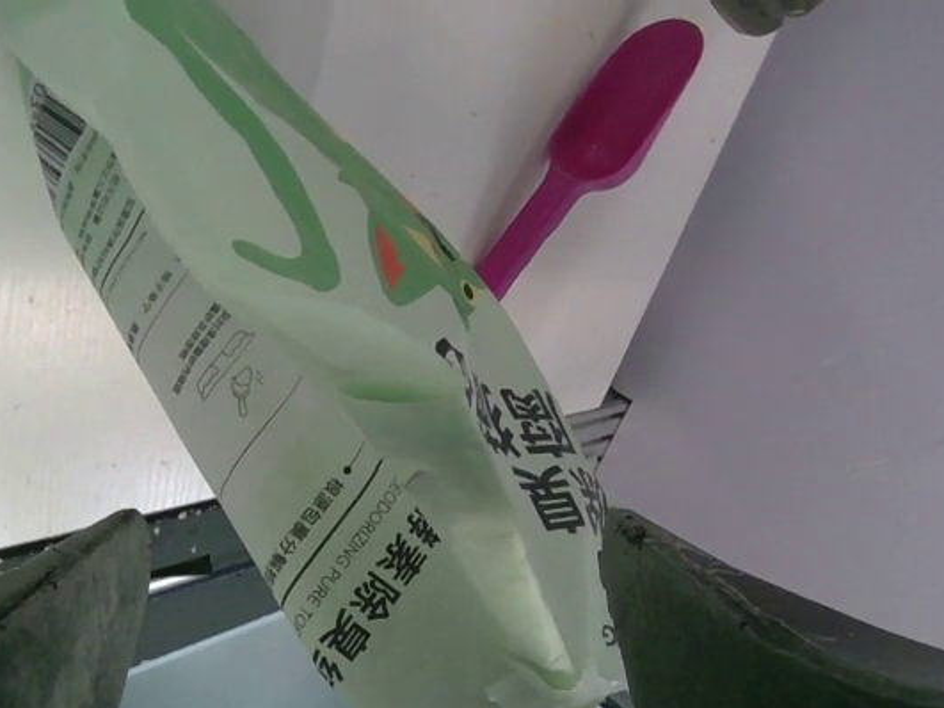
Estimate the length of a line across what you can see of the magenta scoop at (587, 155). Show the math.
Actual size: about 5.7 cm
Edge pixels: (555, 132), (623, 180)
Apparent size = sqrt((623 - 555)^2 + (180 - 132)^2) = 83 px
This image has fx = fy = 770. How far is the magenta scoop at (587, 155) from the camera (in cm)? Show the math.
Distance from the camera = focal length * actual size / apparent size = 770 * 5.7 / 83 = 52.9 cm
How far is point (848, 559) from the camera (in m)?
0.734
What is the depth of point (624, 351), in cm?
79.8
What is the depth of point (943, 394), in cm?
66.4
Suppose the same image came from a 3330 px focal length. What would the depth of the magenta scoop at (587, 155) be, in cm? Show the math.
Distance from the camera = focal length * actual size / apparent size = 3330 * 5.7 / 83 = 228.7 cm
